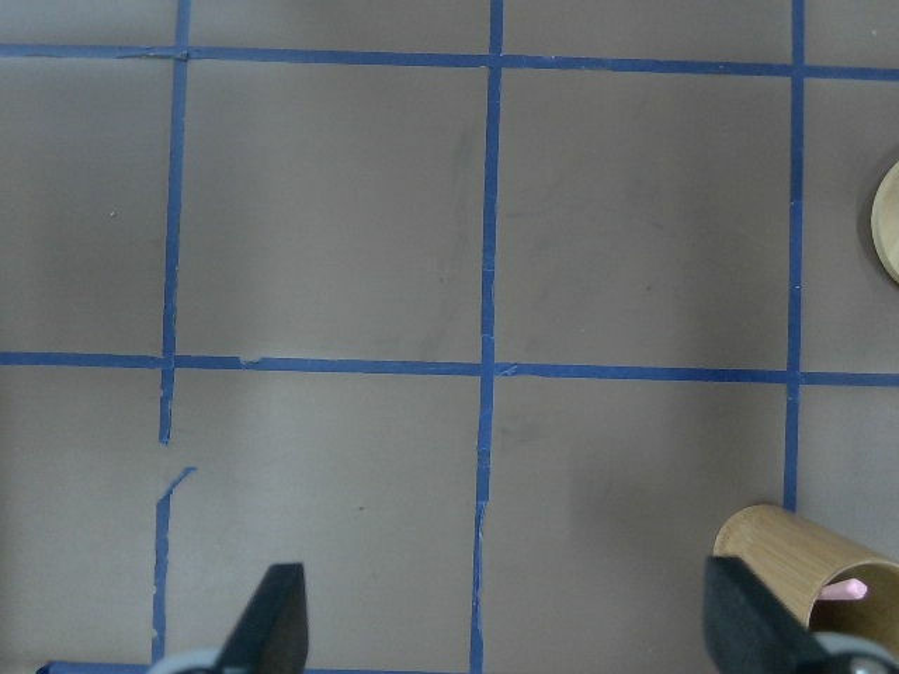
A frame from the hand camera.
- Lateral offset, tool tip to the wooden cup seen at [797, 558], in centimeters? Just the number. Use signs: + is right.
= 20.4
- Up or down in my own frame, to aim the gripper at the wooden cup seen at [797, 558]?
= down
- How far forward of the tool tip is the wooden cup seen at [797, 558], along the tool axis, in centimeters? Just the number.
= 23.9
